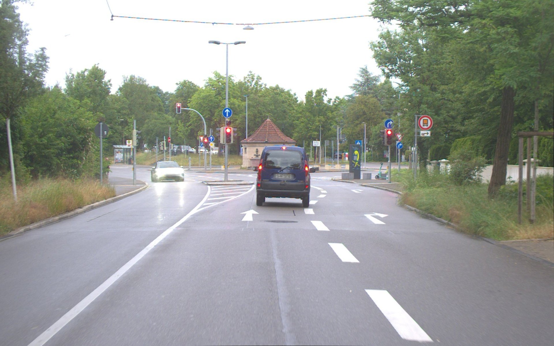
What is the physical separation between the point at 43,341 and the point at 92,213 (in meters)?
18.5

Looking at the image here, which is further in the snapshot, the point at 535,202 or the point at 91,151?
the point at 91,151

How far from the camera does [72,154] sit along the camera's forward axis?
51.8m

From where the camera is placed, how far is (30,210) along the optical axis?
2106 centimetres

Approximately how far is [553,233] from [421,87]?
34.0 m

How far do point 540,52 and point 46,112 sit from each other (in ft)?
106

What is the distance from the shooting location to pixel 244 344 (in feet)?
25.6

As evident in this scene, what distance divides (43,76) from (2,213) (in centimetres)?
363

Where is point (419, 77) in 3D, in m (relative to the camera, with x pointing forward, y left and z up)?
(51.98, -7.60, 4.79)

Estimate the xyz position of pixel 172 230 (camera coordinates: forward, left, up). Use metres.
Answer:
(18.96, 1.97, -1.17)

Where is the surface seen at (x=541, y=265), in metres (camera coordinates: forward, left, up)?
(14.36, -3.87, -1.39)

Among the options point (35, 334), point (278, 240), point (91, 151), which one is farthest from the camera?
point (91, 151)

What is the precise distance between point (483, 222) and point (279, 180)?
403 inches

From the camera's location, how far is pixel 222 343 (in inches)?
312

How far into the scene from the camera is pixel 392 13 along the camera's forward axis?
78.8 ft

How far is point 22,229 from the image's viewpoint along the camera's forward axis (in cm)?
1997

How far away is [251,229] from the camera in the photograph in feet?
64.8

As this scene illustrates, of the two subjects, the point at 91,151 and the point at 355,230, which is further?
the point at 91,151

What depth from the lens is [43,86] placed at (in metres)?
22.7

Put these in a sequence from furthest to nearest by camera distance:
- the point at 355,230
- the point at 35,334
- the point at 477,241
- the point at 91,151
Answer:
the point at 91,151, the point at 355,230, the point at 477,241, the point at 35,334

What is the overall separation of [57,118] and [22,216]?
30.3 metres

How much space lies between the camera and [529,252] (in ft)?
53.9
